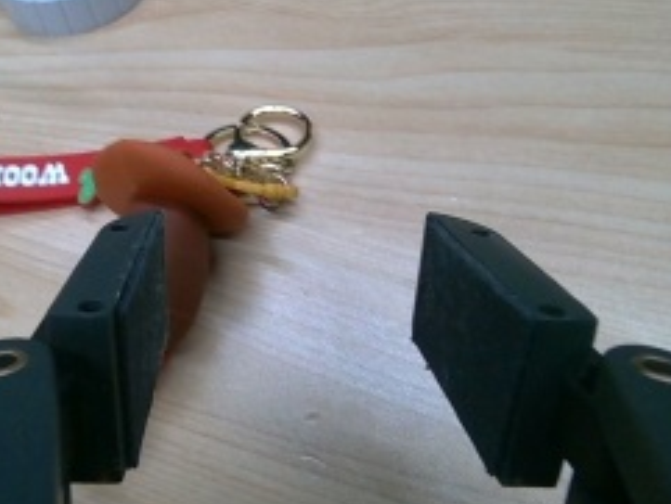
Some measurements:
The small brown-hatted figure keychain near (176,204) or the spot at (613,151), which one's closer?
the small brown-hatted figure keychain near (176,204)

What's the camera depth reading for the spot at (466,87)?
about 19.4 cm

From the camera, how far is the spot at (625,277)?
about 15.8 cm

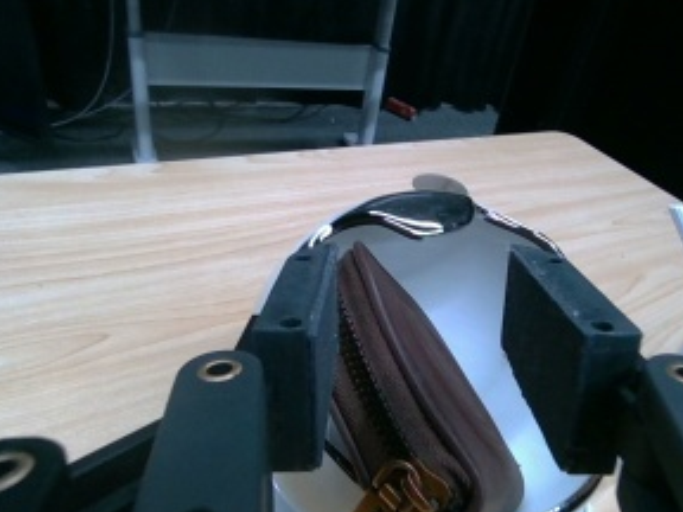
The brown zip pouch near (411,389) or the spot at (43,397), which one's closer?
the brown zip pouch near (411,389)

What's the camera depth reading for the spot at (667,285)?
about 37.5 cm

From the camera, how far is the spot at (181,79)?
about 154.2 cm

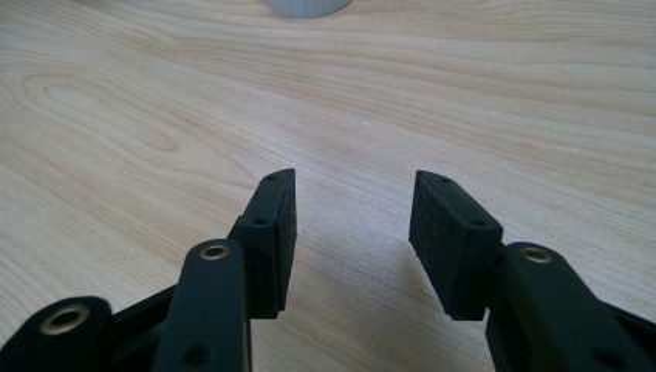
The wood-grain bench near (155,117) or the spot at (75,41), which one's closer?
the wood-grain bench near (155,117)

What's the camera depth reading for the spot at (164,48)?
about 19.5 cm

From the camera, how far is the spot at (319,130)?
about 14.9 cm

